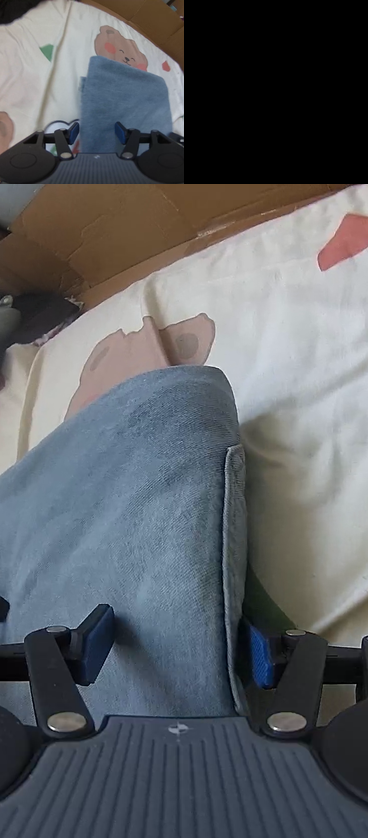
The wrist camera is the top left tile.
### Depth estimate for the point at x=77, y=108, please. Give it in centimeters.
20.2 centimeters.

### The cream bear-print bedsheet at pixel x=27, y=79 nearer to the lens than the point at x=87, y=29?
Yes.

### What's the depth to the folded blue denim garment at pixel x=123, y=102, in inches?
6.5 inches.

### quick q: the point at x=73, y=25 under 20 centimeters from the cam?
No.

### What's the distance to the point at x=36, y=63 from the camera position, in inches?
7.8 inches.

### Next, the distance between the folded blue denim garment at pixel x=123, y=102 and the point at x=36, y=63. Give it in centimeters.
19.2 centimeters.

